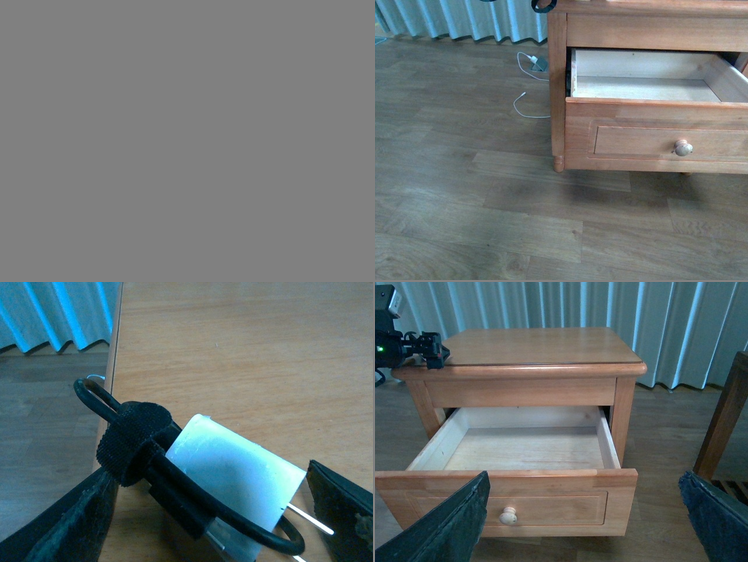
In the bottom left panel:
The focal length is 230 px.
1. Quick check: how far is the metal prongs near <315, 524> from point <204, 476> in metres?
0.047 m
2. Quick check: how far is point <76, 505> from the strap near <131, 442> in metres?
0.027 m
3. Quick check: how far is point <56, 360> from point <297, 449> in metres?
1.204 m
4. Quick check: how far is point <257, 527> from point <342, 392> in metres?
0.129 m
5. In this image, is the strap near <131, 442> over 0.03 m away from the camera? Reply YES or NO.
YES
